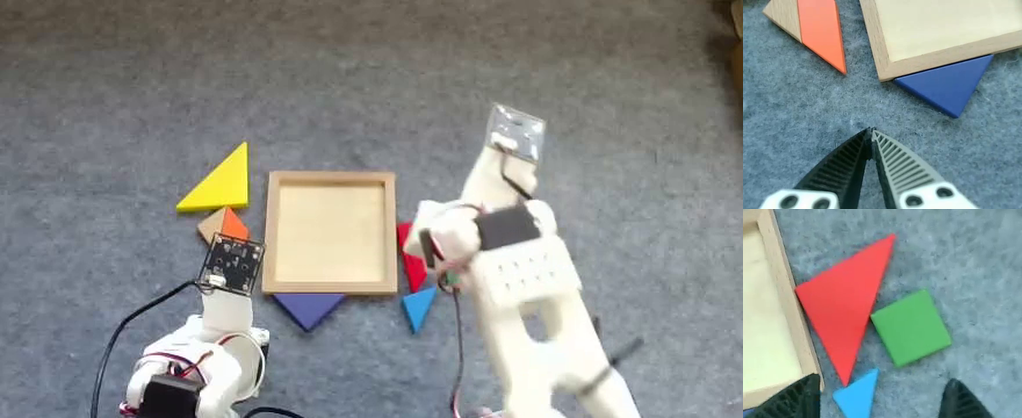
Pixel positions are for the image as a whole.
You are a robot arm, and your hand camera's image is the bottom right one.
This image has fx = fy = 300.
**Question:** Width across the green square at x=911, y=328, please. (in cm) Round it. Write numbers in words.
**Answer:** four centimetres

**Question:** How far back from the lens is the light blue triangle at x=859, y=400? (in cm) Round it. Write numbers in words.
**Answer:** nineteen centimetres

